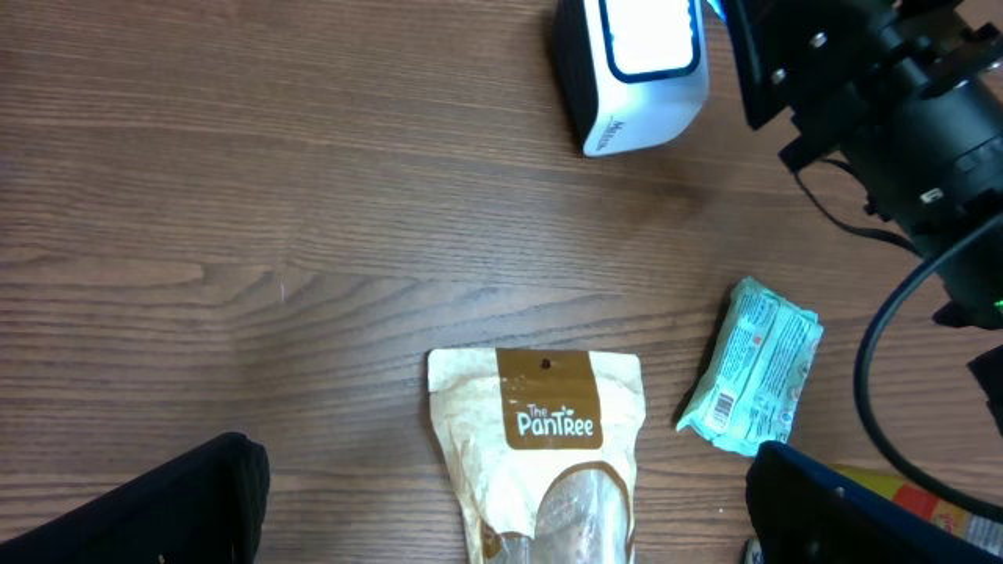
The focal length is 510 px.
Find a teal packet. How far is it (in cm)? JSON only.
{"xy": [740, 412], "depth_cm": 35.8}
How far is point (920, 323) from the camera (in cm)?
44.1
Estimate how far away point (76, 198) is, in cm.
30.5
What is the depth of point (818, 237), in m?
0.431
